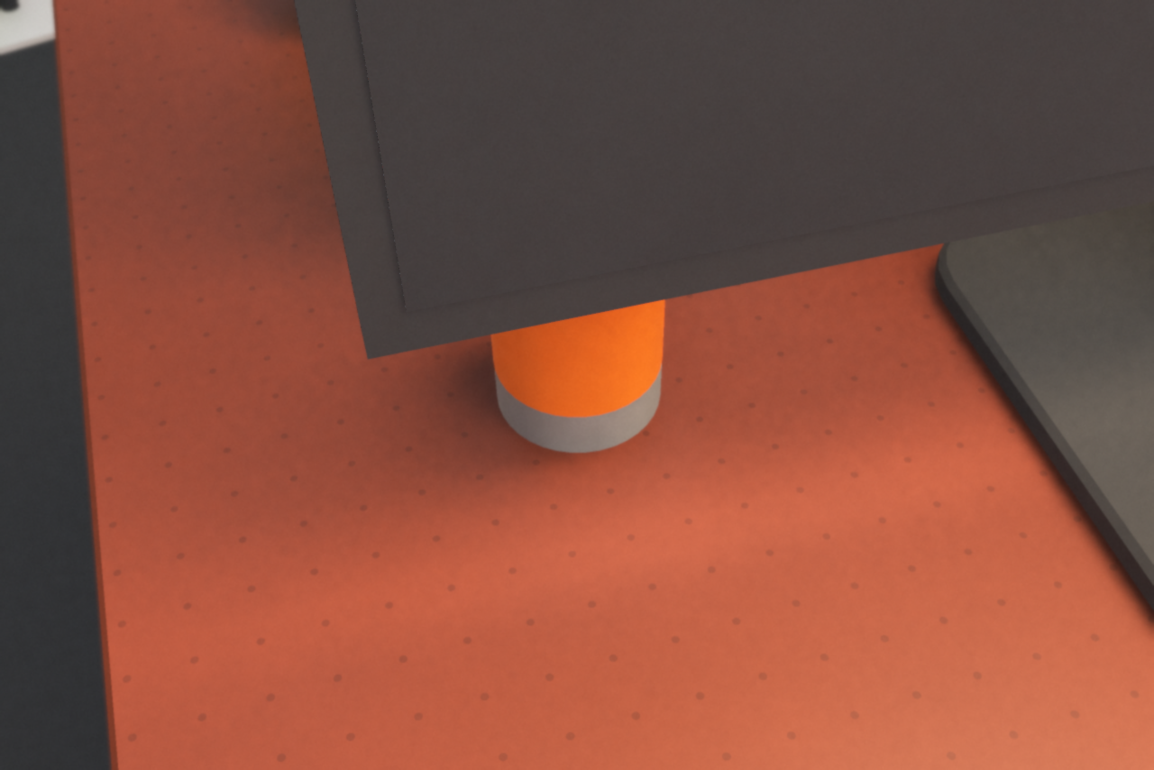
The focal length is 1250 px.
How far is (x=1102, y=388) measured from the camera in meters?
0.35

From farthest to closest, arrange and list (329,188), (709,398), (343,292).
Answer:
(329,188) > (343,292) > (709,398)

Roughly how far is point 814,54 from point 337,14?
0.08 metres

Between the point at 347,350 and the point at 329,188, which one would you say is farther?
the point at 329,188

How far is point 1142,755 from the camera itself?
283 mm

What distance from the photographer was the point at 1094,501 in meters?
0.32

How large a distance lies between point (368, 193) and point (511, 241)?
0.03 meters

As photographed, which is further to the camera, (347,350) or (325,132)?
(347,350)

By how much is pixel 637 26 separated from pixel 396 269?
0.06 m

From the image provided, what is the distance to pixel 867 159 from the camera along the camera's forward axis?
24.3 cm

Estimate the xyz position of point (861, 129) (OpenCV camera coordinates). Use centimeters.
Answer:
(5.4, -4.8, 23.7)

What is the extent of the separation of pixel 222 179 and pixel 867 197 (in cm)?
25.8

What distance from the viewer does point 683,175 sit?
0.23 meters

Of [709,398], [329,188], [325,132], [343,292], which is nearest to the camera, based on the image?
[325,132]

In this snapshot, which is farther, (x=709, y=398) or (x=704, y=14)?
(x=709, y=398)

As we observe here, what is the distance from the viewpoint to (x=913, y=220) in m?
0.26

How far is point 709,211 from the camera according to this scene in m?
0.24

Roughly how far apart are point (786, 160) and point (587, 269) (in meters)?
0.04

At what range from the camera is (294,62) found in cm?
48.1

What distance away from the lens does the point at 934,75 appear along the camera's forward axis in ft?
0.76

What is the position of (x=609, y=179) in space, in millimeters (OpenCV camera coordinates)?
(6, -38, 230)

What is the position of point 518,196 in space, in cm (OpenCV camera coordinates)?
(-1.1, -3.4, 22.7)

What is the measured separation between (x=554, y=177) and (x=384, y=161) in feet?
0.10
